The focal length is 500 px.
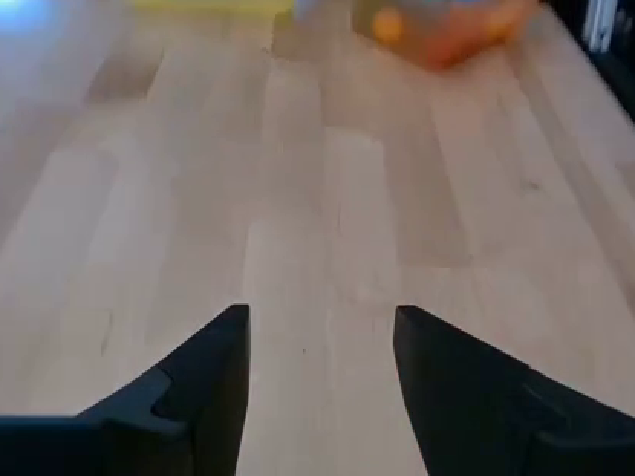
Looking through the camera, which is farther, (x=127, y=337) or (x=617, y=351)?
(x=617, y=351)

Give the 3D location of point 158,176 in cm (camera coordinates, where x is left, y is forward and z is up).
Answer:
(10.7, 32.4, 4.1)

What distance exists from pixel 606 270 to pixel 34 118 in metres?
0.41

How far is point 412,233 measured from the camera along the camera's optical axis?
329mm

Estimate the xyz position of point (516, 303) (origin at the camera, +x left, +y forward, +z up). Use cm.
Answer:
(-11.6, 30.4, -3.9)

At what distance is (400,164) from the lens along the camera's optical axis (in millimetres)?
374

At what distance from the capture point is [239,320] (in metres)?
0.10

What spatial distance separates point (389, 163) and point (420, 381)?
0.30 metres

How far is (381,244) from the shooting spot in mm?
318

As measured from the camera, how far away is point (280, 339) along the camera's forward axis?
26.0 cm

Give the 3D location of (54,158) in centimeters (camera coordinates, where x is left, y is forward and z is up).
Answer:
(17.9, 32.0, 5.4)

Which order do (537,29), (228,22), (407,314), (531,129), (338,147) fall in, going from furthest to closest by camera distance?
(537,29)
(228,22)
(531,129)
(338,147)
(407,314)

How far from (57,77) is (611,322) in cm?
42.8

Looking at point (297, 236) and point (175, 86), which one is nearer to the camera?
point (297, 236)

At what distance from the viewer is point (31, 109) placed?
1.143 ft

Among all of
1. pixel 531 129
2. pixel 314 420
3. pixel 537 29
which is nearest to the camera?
pixel 314 420

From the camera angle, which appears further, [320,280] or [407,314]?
[320,280]

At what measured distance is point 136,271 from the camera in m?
0.27

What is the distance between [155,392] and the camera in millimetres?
64

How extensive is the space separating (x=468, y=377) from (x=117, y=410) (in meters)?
0.05

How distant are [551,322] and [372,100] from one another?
225mm

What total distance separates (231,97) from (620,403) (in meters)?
0.33

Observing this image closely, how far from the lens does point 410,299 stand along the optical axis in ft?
0.96
